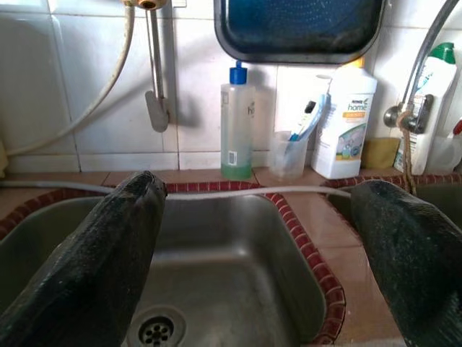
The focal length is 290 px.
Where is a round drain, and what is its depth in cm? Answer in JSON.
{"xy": [157, 327], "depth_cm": 45.0}
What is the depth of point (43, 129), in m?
0.528
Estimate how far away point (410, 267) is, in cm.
6.9
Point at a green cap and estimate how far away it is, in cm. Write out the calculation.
Position in the image: (443, 50)
Edge pixels: (441, 59), (448, 43)
Span in the image = sqrt((448 - 441)**2 + (59 - 43)**2) = 17 px
True span ~ 3.0 cm
Distance = focal length * true span / span in the image = 290 * 3.0 / 17 = 51.2 cm
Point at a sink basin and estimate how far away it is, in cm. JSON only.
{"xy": [232, 281], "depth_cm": 52.5}
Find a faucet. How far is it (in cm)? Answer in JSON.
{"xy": [414, 123], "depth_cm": 55.2}
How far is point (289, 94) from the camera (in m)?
0.573
